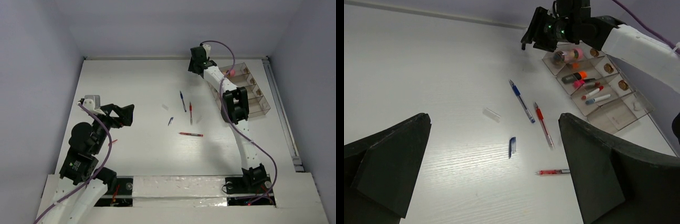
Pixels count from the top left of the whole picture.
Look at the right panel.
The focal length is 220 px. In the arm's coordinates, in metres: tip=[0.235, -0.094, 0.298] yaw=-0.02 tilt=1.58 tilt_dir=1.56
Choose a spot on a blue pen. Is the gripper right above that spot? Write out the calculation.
Blue pen: at (521, 101)
Spot straight below the gripper: (436, 208)
Error right in the picture ≈ 0.169 m
Error up in the picture ≈ 0.265 m
Picture right, in the arm's axes = (cos(yaw), sin(yaw)) = (cos(-0.02), sin(-0.02)) = (1.000, -0.020)
Picture up, in the arm's axes = (-sin(yaw), cos(yaw)) = (0.020, 1.000)
Move = error right × picture right + error up × picture up = 0.169 × (1.000, -0.020) + 0.265 × (0.020, 1.000) = (0.174, 0.262) m
New position = tip + move = (0.235, -0.094) + (0.174, 0.262) = (0.409, 0.168) m
Distance to move = √(0.174² + 0.262²) = 0.315 m
Lined up (within 0.02 m)? 0.315 ≥ 0.02, so no
